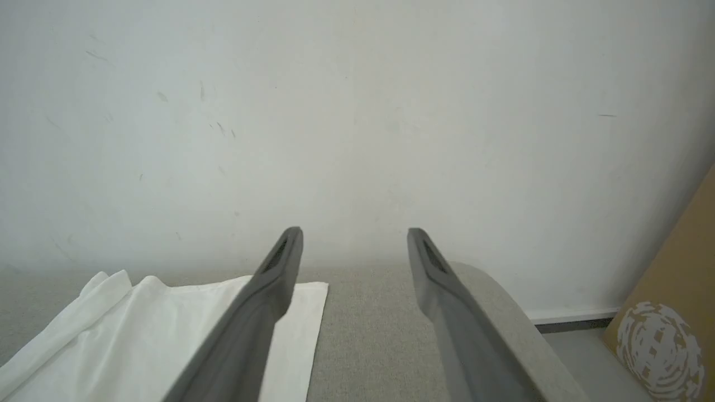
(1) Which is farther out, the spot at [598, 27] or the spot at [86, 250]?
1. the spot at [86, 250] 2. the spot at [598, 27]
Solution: 1
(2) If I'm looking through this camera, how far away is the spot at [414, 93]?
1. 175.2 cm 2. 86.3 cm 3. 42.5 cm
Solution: 3
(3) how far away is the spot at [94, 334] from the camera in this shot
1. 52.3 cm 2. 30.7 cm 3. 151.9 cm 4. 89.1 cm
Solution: 2
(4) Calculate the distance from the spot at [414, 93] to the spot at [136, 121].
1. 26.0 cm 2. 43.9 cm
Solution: 2
